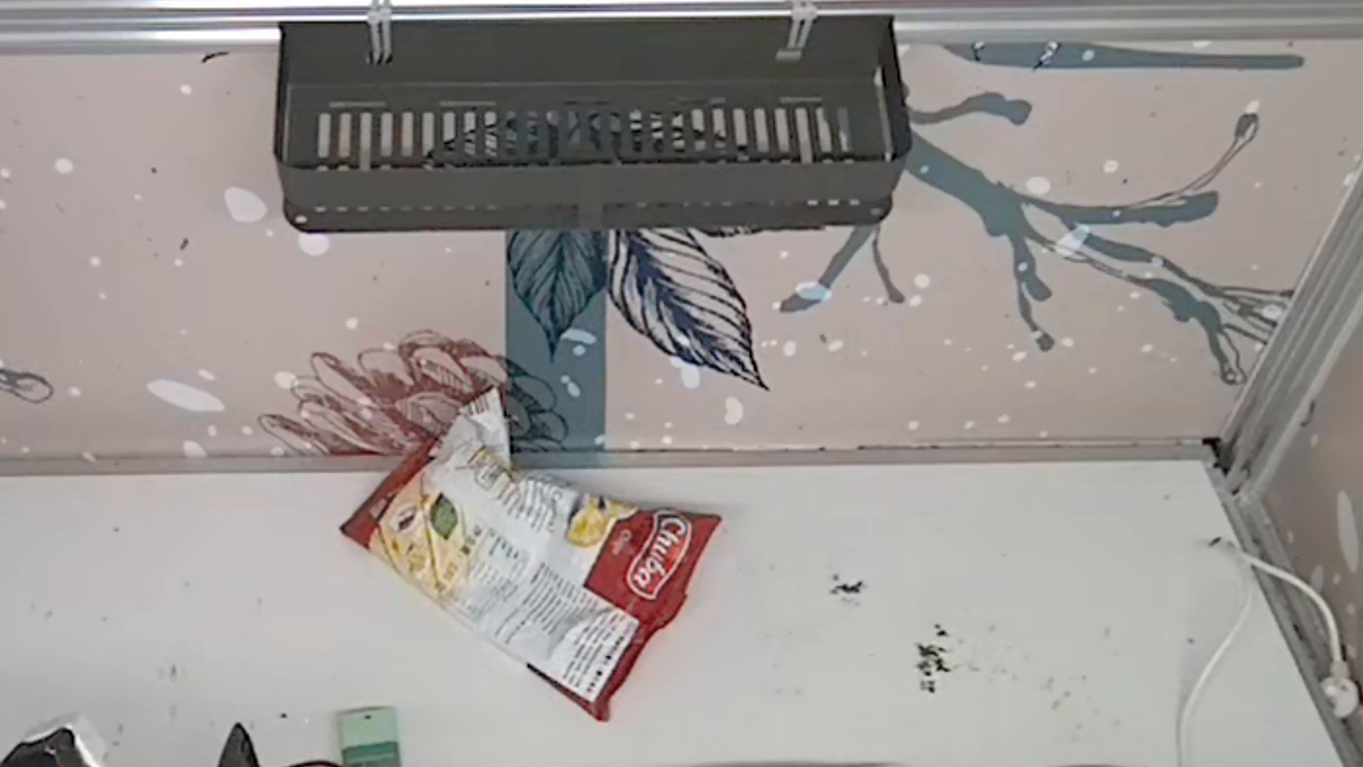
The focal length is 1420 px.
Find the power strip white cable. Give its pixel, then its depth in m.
(1338, 692), 1.114 m
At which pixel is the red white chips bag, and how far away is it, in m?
(583, 588), 1.085 m
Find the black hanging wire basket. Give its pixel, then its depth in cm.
(773, 117), 95.4 cm
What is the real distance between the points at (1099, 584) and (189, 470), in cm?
77.6
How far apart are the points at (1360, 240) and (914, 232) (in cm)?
33.1
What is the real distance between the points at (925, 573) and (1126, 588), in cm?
15.8
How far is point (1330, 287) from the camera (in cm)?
111.4
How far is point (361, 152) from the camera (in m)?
0.949
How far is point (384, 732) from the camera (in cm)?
104.5
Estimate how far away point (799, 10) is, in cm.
91.2
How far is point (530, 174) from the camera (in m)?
1.068
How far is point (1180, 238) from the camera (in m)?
1.103
